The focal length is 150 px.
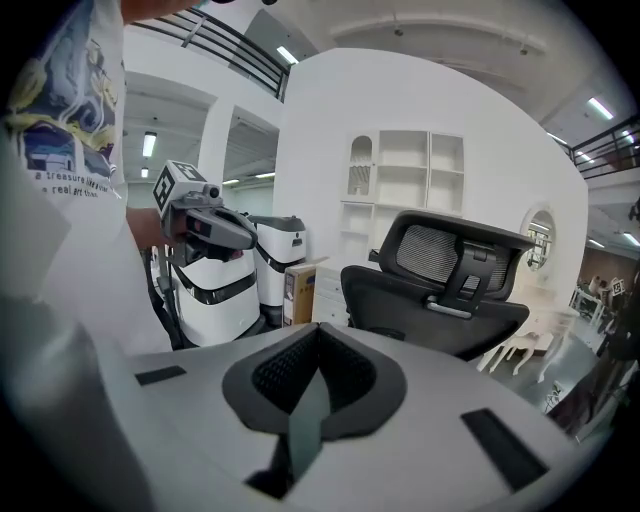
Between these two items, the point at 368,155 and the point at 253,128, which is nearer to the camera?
the point at 368,155

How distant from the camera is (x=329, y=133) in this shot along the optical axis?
4.590 ft

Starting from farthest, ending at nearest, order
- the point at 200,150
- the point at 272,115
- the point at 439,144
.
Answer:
the point at 272,115 > the point at 200,150 > the point at 439,144

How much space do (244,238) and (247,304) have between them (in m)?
0.993

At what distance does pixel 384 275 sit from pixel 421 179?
124.1cm

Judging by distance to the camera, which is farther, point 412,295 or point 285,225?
point 285,225

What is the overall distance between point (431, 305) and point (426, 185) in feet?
3.481

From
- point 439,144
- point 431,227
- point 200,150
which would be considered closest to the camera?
point 431,227

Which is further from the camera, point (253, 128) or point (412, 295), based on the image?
point (253, 128)

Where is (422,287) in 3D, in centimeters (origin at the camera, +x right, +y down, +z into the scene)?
(21.9, 7.5, 28.8)

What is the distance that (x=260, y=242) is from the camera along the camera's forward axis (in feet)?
4.199

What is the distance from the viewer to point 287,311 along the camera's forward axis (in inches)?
47.64

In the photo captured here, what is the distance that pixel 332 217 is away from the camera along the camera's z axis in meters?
1.550

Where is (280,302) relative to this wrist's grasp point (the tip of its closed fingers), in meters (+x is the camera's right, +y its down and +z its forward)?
(-0.360, 0.397, 1.197)

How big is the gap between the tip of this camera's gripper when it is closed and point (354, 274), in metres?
0.289

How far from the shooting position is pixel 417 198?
3.760ft

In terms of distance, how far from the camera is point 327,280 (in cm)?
103.9

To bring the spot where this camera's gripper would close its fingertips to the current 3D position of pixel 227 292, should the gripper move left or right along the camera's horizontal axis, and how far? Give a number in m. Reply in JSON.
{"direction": "left", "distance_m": 0.558}

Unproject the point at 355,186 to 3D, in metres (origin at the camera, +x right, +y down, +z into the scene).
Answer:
(0.297, -0.575, 1.231)

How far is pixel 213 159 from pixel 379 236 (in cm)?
177.9

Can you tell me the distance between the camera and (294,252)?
1.398 m

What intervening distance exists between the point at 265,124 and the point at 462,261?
8.191 ft

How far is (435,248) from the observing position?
27.3cm

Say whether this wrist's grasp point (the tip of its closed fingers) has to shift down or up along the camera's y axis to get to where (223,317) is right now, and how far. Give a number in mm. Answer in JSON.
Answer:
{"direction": "down", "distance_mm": 346}

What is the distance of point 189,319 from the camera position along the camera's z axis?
0.709 meters

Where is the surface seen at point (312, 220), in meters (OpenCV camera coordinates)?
(-0.099, -0.367, 1.691)

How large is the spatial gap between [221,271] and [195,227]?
2.424 ft
